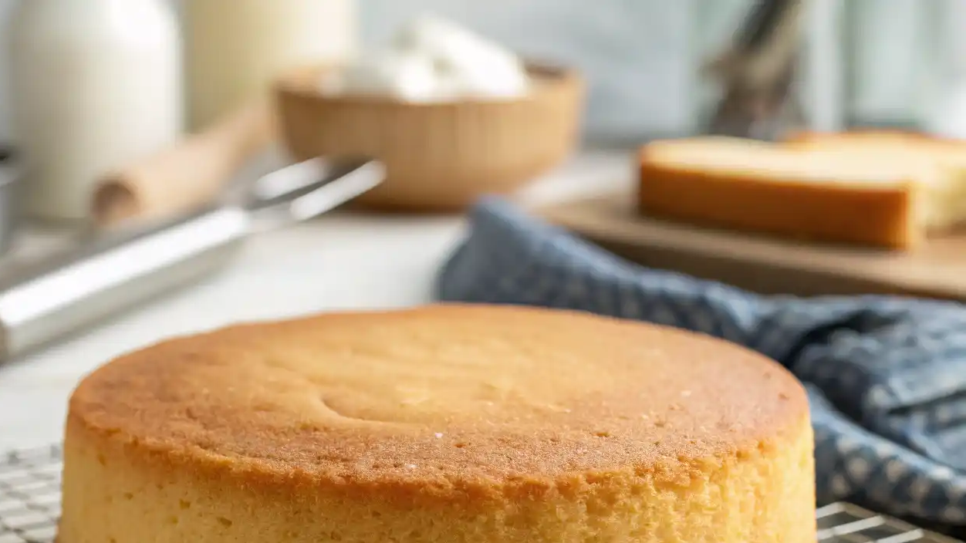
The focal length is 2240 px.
The segment joining point (437,355) and the round sponge cake at pixel (440,501) has a length of 0.098 meters.
The actual distance between the wooden bowl at pixel (437,136) and the metal utensil handle at pixel (130,267) is close to 0.224 meters.
From the lens, the wooden bowl at pixel (437,136) is about 1.042 meters away.
The depth at the metal utensil handle at pixel (130,267) is 0.869 meters.
When point (427,81) and the round sponge cake at pixel (440,501) are compared by distance to the camera, the closer is the round sponge cake at pixel (440,501).
